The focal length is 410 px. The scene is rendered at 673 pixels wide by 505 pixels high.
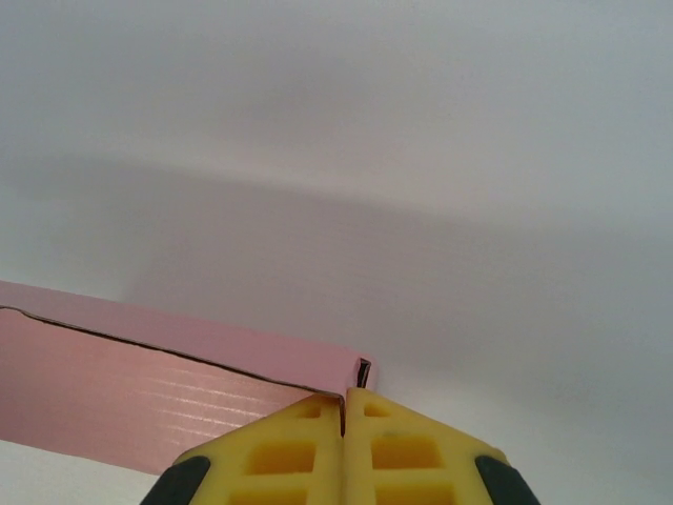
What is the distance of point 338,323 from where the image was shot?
21.7cm

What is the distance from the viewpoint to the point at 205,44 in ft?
0.949

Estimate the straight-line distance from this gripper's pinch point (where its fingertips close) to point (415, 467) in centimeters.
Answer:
2.5

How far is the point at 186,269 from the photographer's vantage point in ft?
0.771

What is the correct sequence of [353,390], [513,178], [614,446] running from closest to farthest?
[353,390]
[614,446]
[513,178]

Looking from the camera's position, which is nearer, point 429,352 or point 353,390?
point 353,390

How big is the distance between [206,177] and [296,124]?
6.5 cm

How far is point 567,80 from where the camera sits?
0.250 meters

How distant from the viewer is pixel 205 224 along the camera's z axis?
0.243m

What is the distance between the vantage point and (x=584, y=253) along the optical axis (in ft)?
0.708

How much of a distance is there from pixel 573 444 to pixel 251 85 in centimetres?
27.4

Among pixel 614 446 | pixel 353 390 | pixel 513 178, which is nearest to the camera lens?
pixel 353 390

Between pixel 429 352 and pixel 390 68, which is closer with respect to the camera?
pixel 429 352

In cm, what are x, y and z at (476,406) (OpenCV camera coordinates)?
(6.7, 7.4, 19.7)

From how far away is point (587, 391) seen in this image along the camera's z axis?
0.194 metres

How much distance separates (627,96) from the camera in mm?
243

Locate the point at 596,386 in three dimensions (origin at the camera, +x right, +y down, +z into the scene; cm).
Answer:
(12.4, 6.4, 19.5)

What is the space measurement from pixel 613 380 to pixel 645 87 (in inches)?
6.88

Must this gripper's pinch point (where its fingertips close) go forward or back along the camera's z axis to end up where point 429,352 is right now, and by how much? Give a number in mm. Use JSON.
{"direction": "forward", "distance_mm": 114}

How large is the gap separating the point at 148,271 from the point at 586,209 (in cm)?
24.8

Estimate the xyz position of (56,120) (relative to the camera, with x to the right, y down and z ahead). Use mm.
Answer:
(-195, -91, 281)

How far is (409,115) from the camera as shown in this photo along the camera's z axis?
0.832 feet

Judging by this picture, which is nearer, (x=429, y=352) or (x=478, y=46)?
(x=429, y=352)

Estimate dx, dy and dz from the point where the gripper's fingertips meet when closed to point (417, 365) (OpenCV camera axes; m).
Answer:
(0.039, 0.021, 0.113)

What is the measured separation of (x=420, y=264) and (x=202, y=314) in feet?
0.400

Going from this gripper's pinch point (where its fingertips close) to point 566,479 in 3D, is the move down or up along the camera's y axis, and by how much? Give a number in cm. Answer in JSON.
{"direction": "down", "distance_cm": 6.7}

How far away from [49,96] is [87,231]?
11.8 cm
